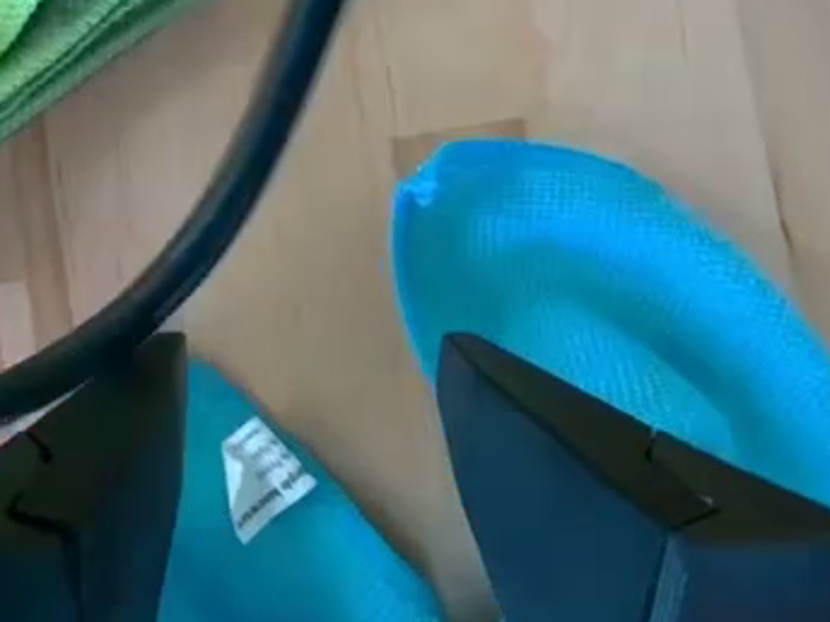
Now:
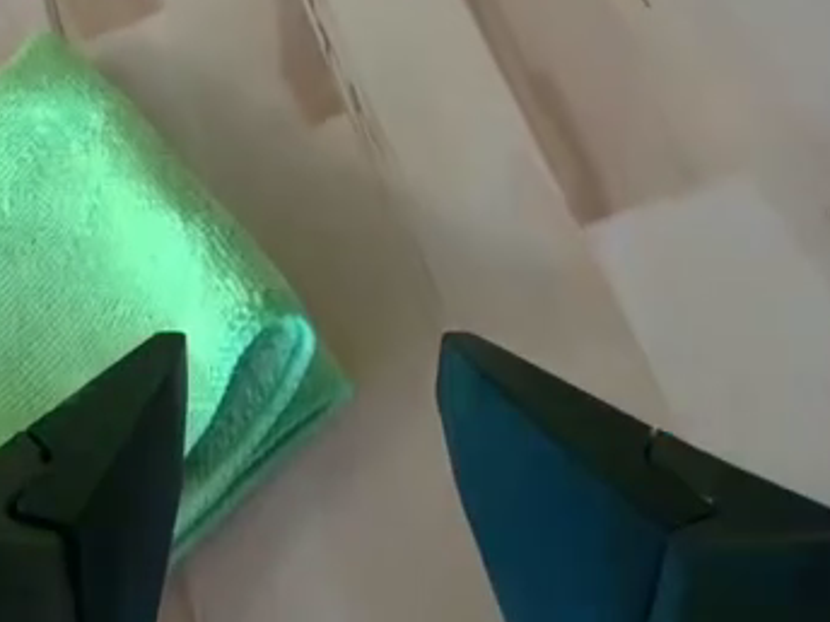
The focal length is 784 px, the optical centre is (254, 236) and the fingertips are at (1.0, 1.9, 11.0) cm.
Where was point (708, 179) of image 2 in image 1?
out of view
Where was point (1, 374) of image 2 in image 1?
out of view
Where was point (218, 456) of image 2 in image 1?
[83, 0]
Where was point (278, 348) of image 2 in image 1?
out of view
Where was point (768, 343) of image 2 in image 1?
out of view
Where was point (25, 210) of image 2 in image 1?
out of view
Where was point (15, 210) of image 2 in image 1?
out of view
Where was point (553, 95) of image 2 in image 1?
out of view
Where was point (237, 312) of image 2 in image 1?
out of view
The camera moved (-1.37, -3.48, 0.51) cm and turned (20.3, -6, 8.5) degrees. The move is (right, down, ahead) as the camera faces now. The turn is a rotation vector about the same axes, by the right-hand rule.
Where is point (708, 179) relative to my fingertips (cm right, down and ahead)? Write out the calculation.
Same point in image 1: out of view, so can't triangulate
Estimated depth ≈ 19.4 cm
Right of the camera = (x − centre x) × depth ÷ focal length = (708 − 254) × 19.4 ÷ 784 = 11.2 cm
Down from the camera = (y − centre y) × depth ÷ focal length = (179 − 236) × 19.4 ÷ 784 = -1.4 cm
Offset = (right, down, depth) − fingertips = (11.2, -1.4, 19.4) − (1.0, 1.9, 11.0) = (10.2, -3.3, 8.4) cm
Between the fingers? no
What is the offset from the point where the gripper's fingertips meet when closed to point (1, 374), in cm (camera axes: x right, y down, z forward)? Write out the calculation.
Same point in image 1: out of view, so can't triangulate
Estimated depth ≈ 21.4 cm
Right of the camera = (x − centre x) × depth ÷ focal length = (1 − 254) × 21.4 ÷ 784 = -6.9 cm
Down from the camera = (y − centre y) × depth ÷ focal length = (374 − 236) × 21.4 ÷ 784 = 3.8 cm
Offset = (right, down, depth) − fingertips = (-6.9, 3.8, 21.4) − (1.0, 1.9, 11.0) = (-7.9, 1.9, 10.4) cm
Between the fingers? no
